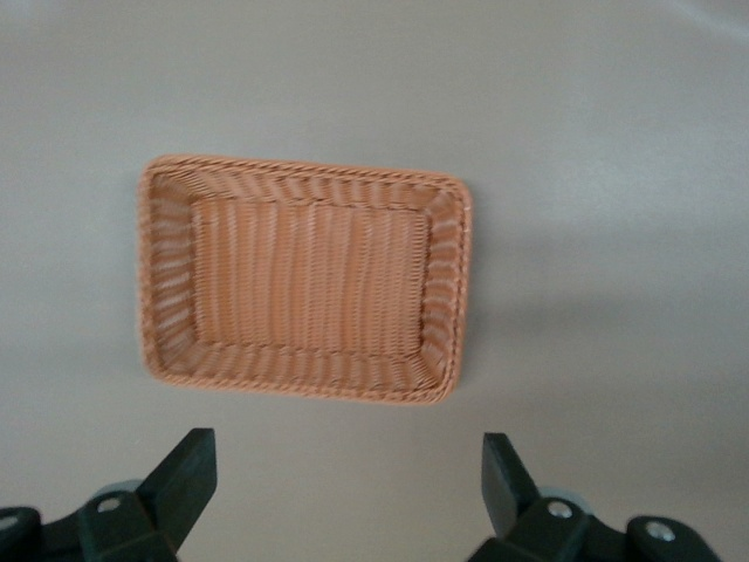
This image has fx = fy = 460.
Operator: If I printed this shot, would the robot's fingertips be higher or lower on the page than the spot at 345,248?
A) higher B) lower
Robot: B
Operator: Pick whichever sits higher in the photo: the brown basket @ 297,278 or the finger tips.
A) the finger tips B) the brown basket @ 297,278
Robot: B
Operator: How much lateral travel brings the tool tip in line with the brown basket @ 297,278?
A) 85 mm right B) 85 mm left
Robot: B
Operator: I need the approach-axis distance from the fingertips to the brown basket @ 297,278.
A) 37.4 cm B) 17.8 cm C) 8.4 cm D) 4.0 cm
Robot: A
